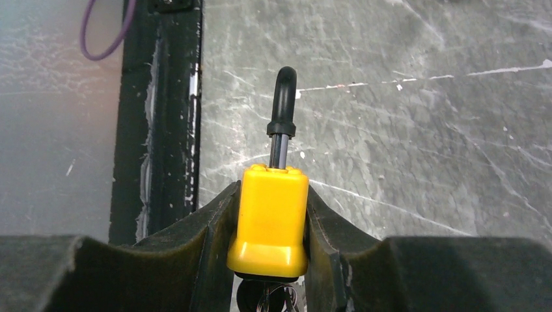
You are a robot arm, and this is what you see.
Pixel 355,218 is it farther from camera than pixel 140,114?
no

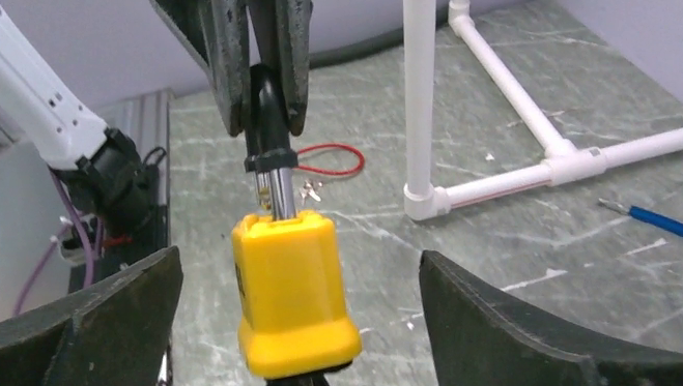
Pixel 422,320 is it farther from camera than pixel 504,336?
yes

